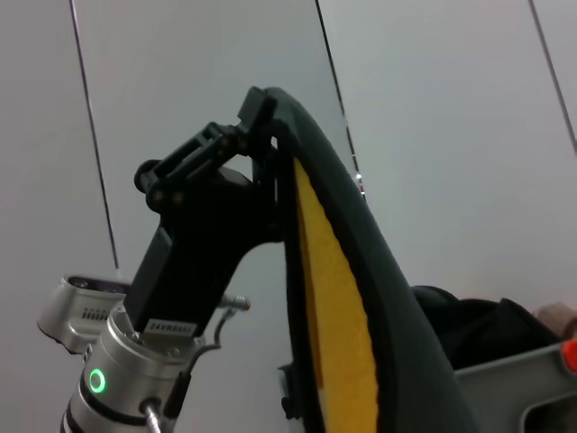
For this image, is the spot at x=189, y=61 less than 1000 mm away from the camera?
Yes.
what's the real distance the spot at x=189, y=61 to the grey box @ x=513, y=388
670 mm.
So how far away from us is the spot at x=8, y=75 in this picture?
781 mm.
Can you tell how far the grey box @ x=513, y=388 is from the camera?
390 mm.
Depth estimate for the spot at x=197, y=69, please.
856 mm.
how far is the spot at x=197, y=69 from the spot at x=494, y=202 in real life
491 mm.
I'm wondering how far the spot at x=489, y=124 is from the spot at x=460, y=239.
150 mm.
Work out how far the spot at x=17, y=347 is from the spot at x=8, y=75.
379 mm.
